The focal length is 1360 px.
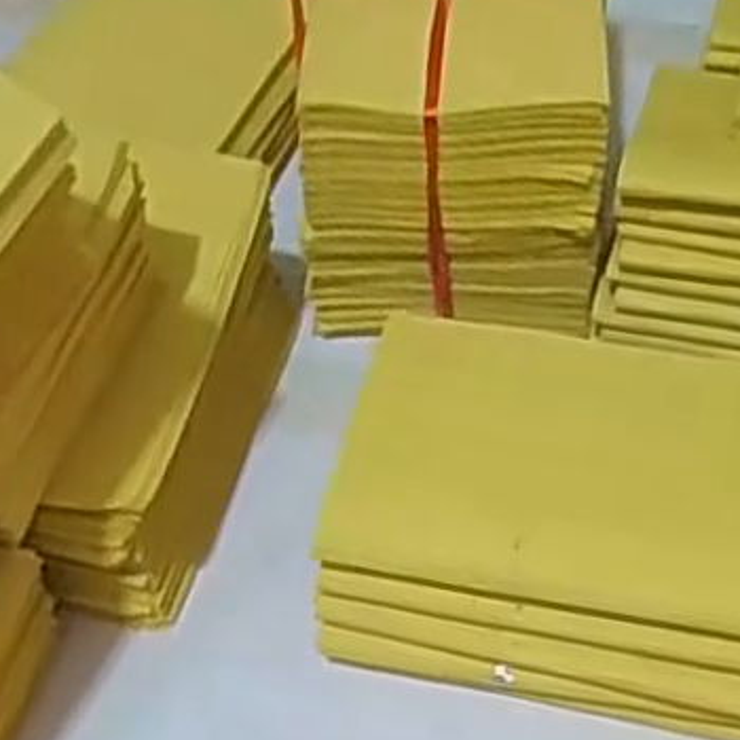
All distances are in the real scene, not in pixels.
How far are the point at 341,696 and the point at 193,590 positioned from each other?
0.08 metres

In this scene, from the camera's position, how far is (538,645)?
0.48 metres

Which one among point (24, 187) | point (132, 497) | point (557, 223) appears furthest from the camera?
point (557, 223)

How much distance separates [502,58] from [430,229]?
75mm

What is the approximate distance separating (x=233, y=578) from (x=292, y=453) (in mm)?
64

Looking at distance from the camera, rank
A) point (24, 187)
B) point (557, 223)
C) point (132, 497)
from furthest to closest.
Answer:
point (557, 223) > point (132, 497) > point (24, 187)

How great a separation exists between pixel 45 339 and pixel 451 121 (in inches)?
6.73

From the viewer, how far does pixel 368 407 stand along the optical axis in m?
0.50

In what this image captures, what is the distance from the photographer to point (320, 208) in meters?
0.55

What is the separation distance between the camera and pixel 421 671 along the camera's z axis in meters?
0.49

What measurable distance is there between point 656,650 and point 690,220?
177 mm

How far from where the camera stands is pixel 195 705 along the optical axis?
0.51 m

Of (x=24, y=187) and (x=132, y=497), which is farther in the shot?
(x=132, y=497)

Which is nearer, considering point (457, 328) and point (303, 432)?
point (457, 328)

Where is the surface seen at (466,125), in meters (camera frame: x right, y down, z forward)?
(0.036, -0.091, 0.511)

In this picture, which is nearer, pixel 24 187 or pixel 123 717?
pixel 24 187

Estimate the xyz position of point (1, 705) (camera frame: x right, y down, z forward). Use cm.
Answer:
(-12.7, 11.6, 47.7)

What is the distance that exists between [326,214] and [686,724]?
239mm

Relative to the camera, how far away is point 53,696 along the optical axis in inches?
20.29

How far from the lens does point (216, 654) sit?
52.0 centimetres

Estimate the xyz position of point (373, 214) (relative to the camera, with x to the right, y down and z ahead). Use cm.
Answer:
(0.1, -6.2, 54.4)

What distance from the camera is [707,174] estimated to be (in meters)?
0.53

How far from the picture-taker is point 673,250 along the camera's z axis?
0.54 metres
